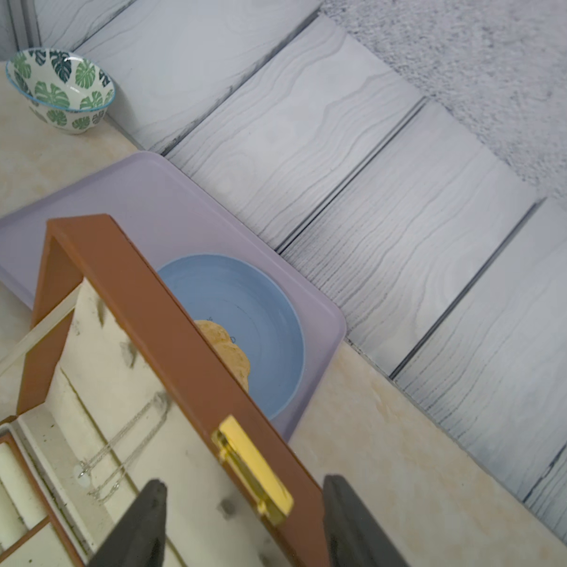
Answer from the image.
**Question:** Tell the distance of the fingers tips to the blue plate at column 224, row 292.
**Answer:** about 30.0 cm

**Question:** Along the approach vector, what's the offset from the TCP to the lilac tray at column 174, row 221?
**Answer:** about 36.1 cm

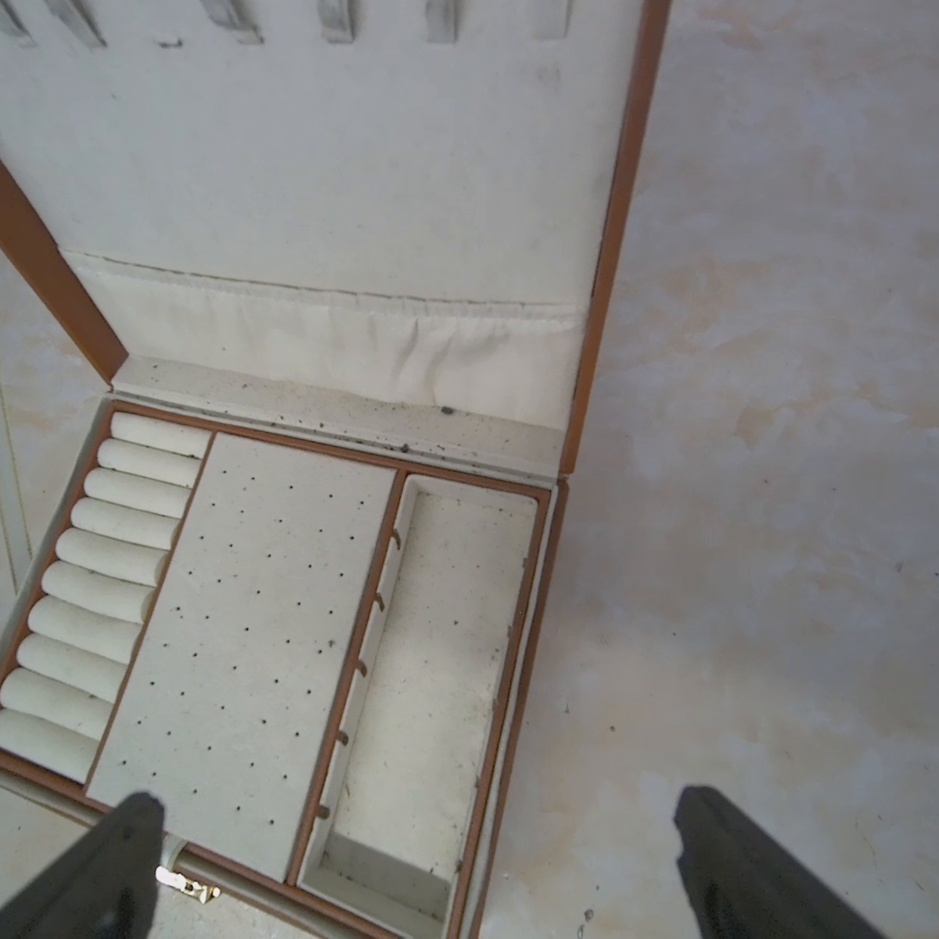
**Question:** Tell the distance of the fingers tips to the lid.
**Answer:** about 15.9 cm

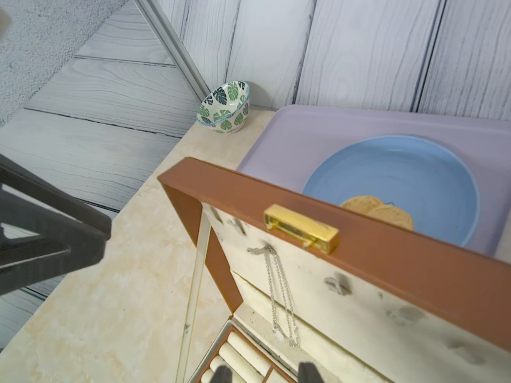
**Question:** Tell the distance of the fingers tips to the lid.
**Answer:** about 7.3 cm

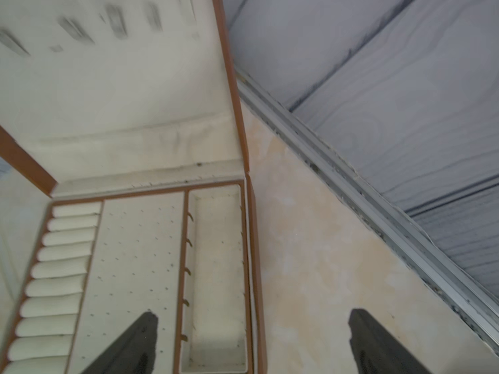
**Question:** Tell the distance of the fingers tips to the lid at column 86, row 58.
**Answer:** about 19.2 cm

